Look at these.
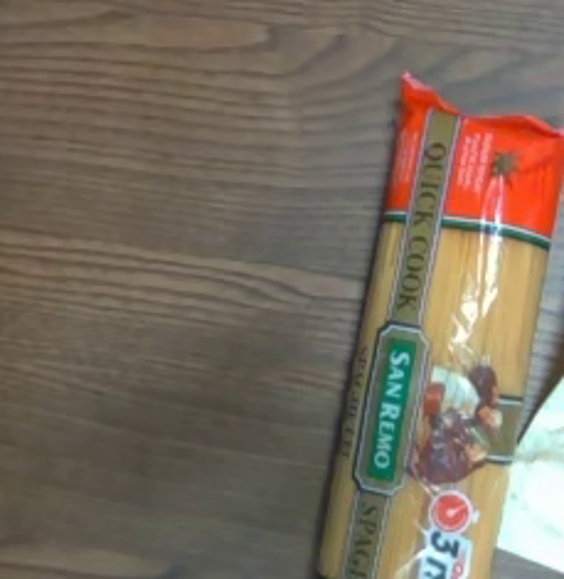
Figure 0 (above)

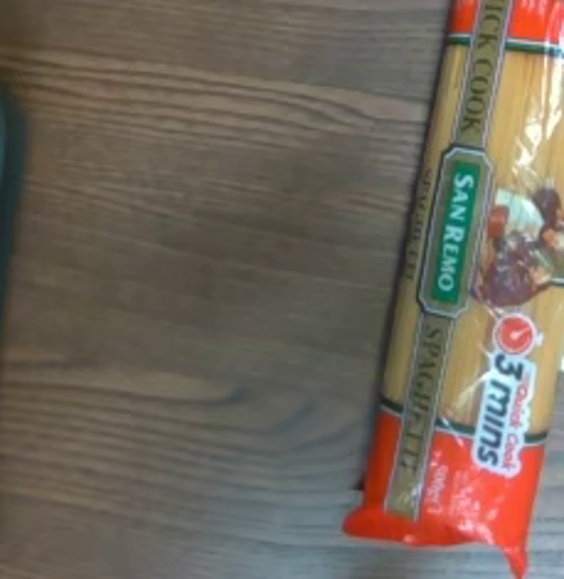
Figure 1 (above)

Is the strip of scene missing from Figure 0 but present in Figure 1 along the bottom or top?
Bottom
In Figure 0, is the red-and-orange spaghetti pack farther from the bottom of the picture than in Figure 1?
No
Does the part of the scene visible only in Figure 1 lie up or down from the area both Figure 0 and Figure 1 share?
Down
